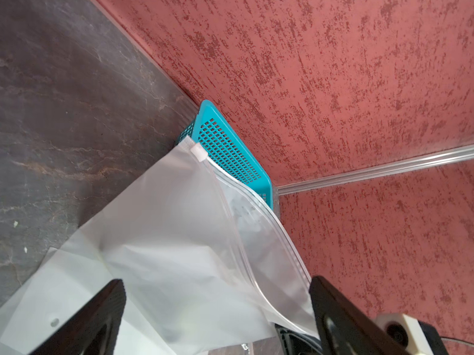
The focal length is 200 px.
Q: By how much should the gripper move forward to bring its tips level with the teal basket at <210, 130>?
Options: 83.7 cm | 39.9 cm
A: 39.9 cm
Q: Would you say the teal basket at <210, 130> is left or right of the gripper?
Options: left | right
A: left
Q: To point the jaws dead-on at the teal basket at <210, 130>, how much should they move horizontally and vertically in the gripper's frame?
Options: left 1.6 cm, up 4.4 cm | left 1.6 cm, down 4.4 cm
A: left 1.6 cm, down 4.4 cm
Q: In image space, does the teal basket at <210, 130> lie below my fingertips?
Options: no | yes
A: no
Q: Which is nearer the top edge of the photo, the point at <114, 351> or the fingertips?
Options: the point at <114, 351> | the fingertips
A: the fingertips
